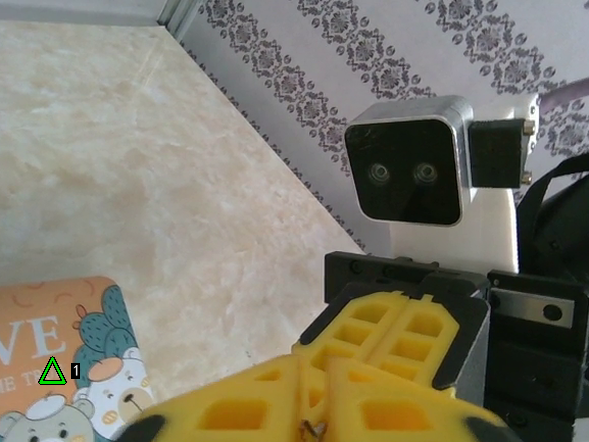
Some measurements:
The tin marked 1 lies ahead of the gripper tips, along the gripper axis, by one hundred six millimetres.
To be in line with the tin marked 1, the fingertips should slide one hundred fifty-six millimetres to the left.
